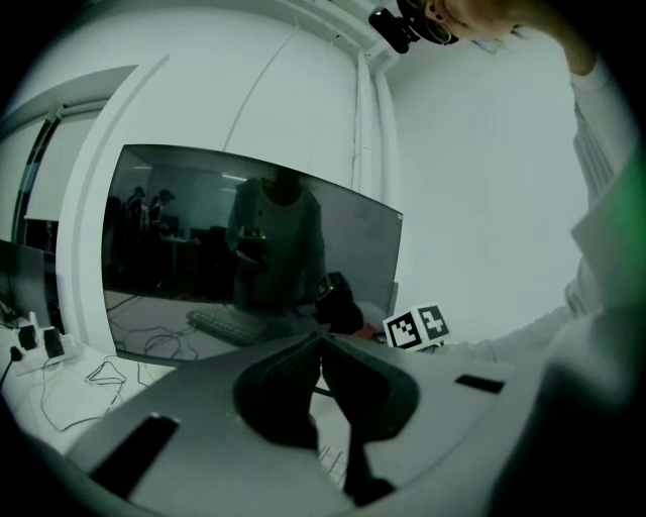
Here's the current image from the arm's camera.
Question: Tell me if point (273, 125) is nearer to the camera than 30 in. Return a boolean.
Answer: True

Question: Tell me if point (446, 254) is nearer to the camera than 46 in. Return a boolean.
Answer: True

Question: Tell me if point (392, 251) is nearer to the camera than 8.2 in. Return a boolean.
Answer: False

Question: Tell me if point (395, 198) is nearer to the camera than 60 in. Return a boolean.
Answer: True

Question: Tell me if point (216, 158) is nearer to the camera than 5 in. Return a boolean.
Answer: False

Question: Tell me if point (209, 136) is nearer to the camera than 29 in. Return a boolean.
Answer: True

